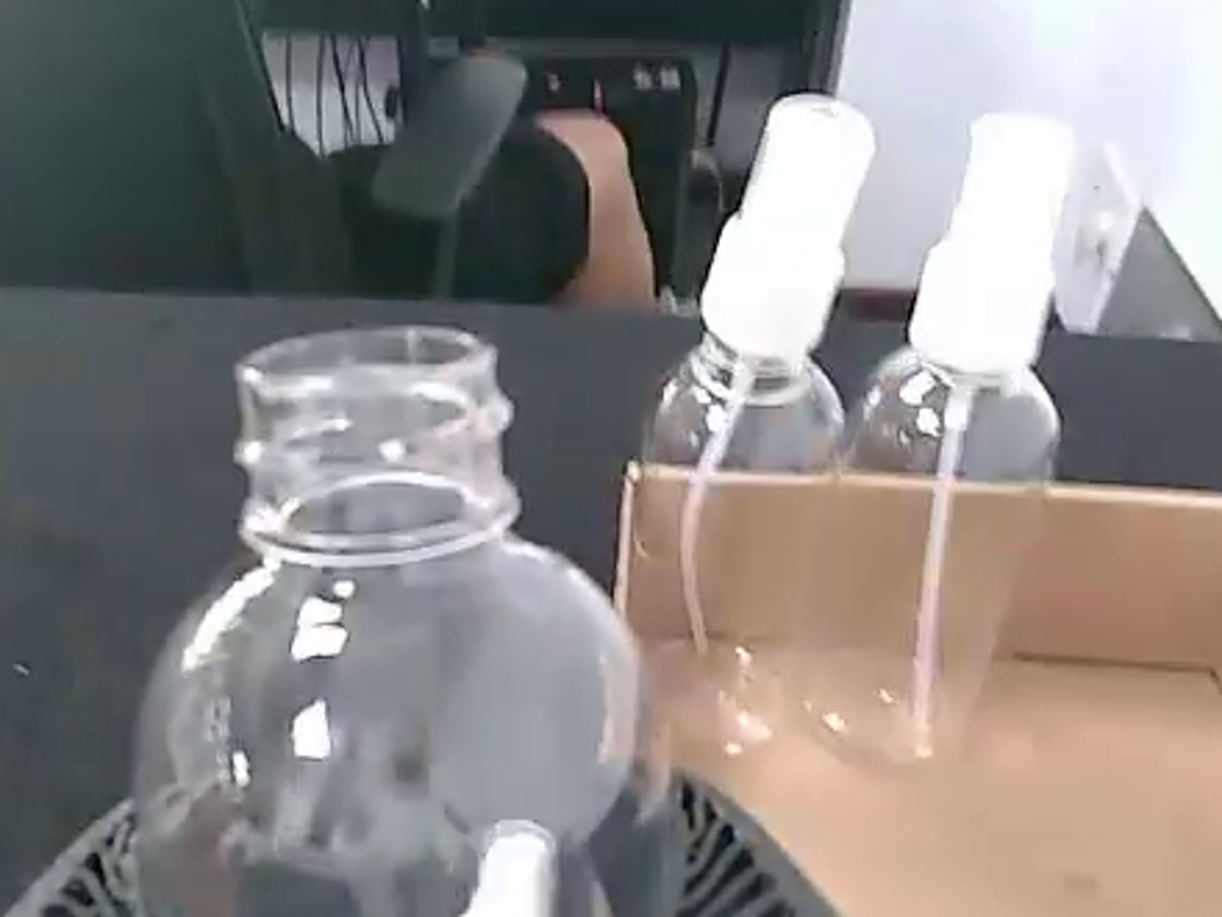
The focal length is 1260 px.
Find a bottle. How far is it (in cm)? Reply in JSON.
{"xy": [928, 518], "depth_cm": 26.9}
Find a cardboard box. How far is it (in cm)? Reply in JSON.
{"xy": [1120, 904], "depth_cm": 26.2}
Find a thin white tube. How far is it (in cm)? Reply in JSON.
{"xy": [959, 398], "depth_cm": 25.4}
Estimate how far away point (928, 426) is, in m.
0.258
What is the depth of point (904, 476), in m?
0.265
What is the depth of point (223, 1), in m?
0.695
